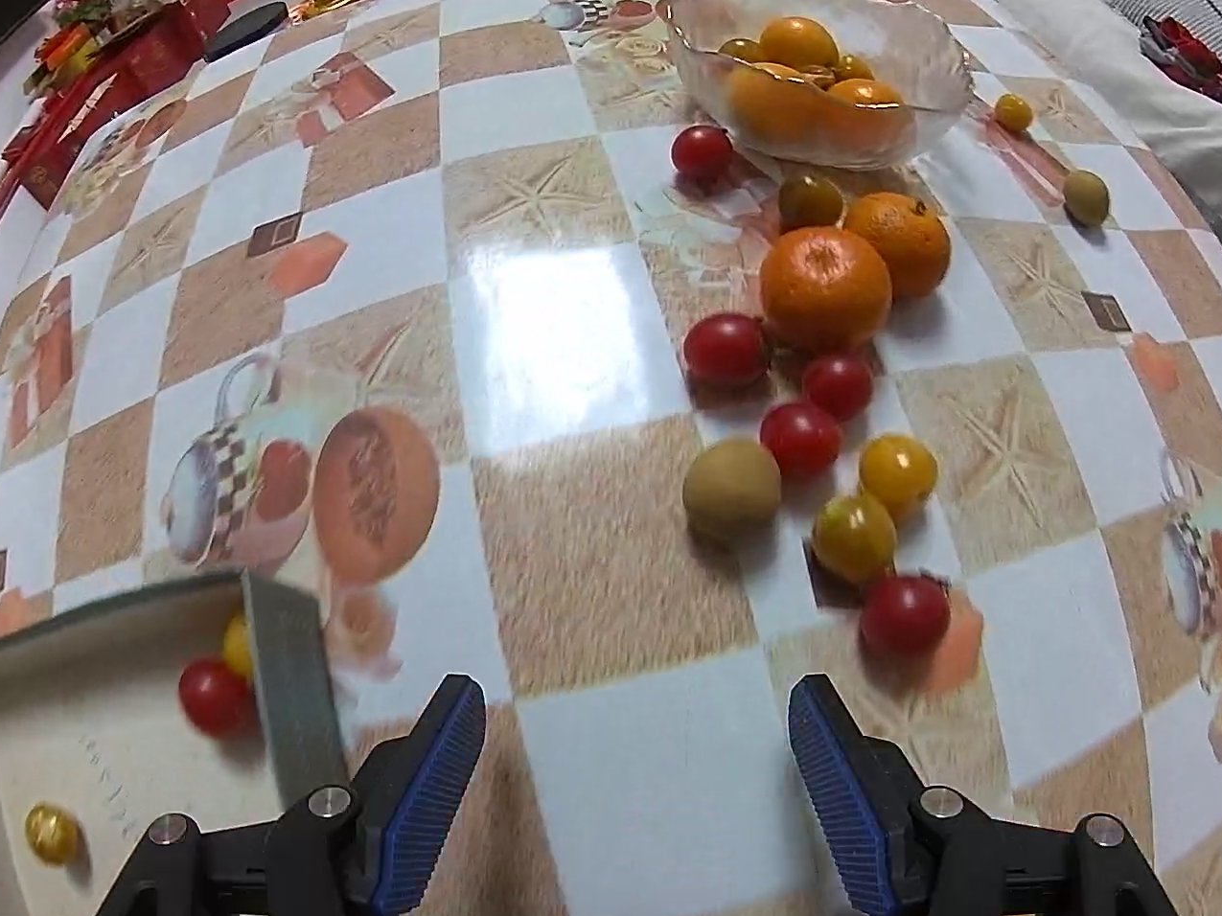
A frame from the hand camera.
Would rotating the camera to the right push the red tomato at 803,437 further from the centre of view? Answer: no
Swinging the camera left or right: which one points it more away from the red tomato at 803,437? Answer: left
